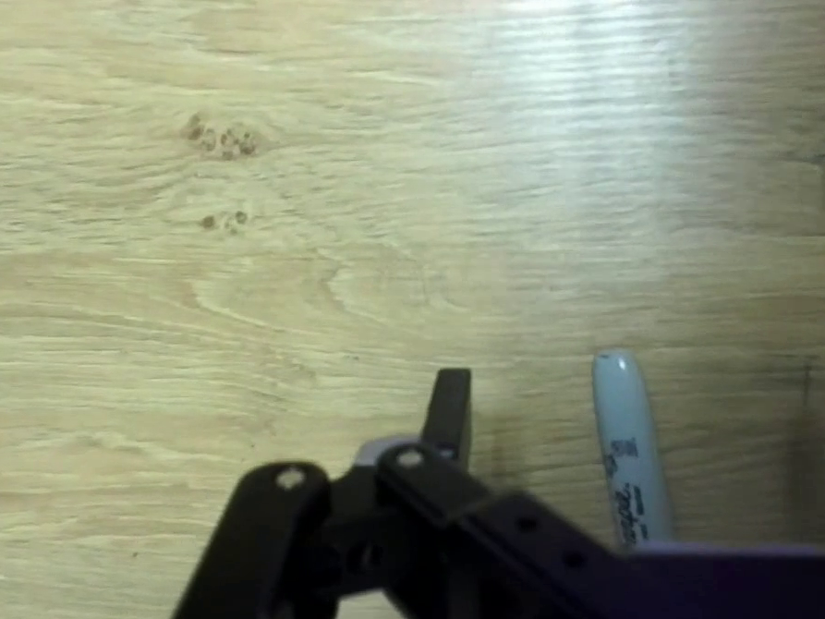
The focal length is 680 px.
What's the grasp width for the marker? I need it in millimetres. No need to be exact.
Approximately 17 millimeters.
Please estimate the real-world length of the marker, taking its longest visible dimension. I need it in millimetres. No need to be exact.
Approximately 60 millimeters.
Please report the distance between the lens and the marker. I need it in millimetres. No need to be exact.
Approximately 209 millimeters.
